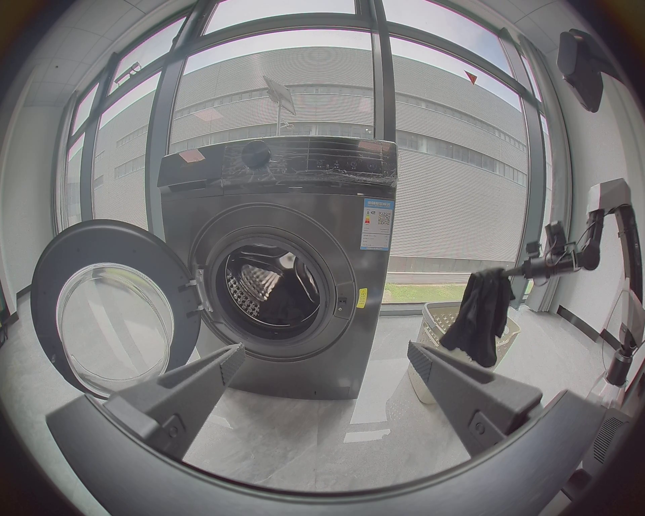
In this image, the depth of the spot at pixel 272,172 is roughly 327 mm.
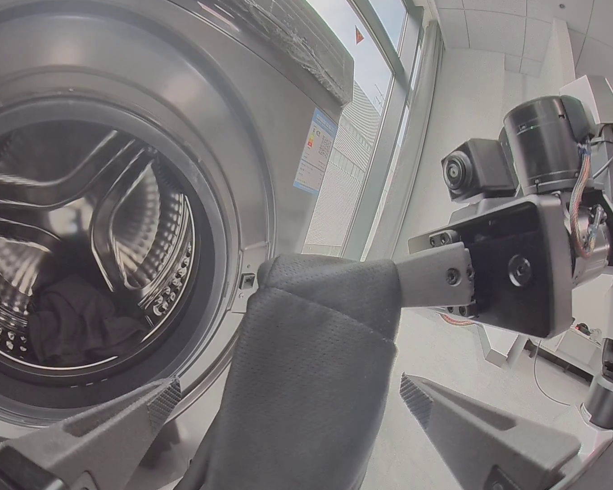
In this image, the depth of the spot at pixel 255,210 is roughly 277 mm.
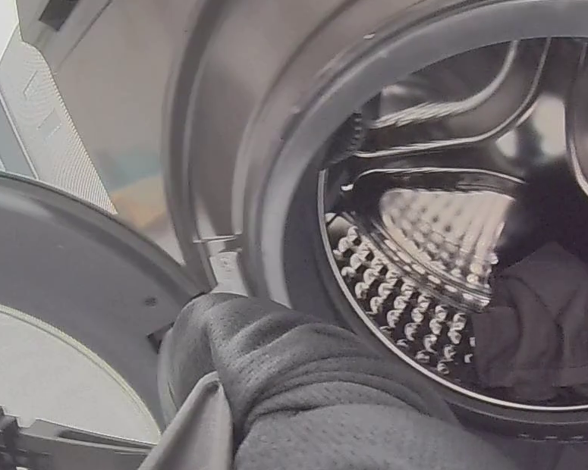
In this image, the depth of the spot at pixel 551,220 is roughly 410 mm.
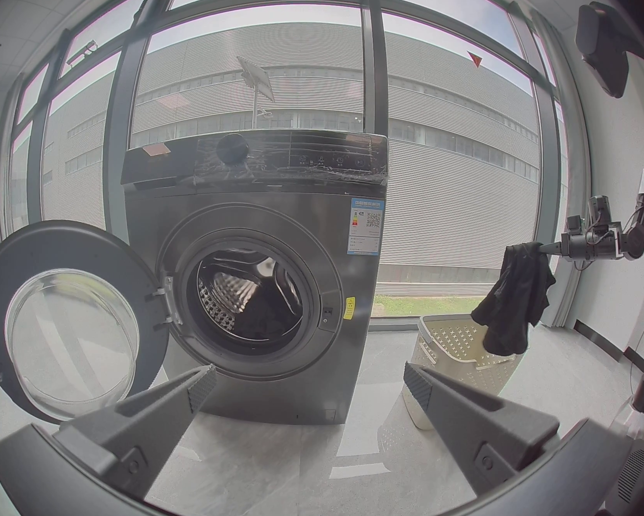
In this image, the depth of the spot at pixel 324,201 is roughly 374 mm.
